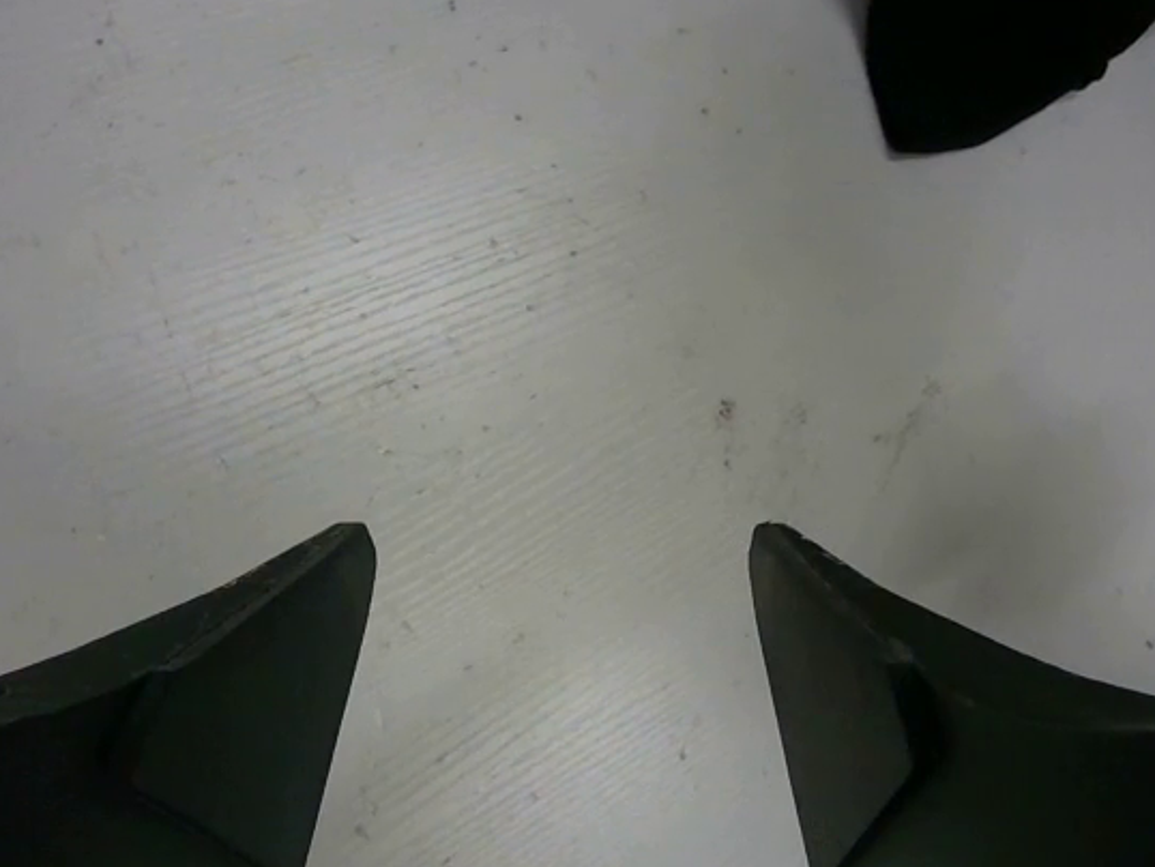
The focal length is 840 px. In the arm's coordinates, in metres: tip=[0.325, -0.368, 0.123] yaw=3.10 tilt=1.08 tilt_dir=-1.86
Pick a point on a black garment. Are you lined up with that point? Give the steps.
Black garment: pixel (997, 20)
Going straight down, the gripper lands at: (416, 555)
Error right in the image: about 0.216 m
Error up in the image: about 0.210 m
Image right, in the arm's axes = (cos(yaw), sin(yaw)) = (cos(3.10), sin(3.10)) = (-0.999, 0.042)
Image up, in the arm's axes = (-sin(yaw), cos(yaw)) = (-0.042, -0.999)
Move = error right * image right + error up * image up = 0.216 * (-0.999, 0.042) + 0.210 * (-0.042, -0.999) = (-0.225, -0.201) m
Target = tip + move = (0.325, -0.368) + (-0.225, -0.201) = (0.100, -0.569) m
Length of the move = sqrt((-0.225)^2 + (-0.201)^2) = 0.302 m
Lined up (within 0.02 m)? 0.302 >= 0.02, so no
